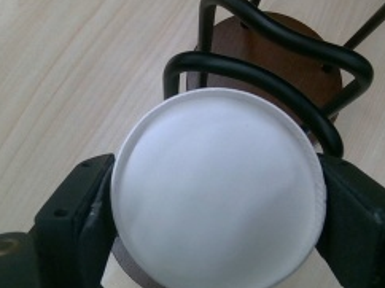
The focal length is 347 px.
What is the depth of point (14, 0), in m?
0.255
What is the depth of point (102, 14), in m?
0.254
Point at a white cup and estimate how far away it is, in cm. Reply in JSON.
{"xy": [215, 191], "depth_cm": 8.2}
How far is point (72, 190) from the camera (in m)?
0.079
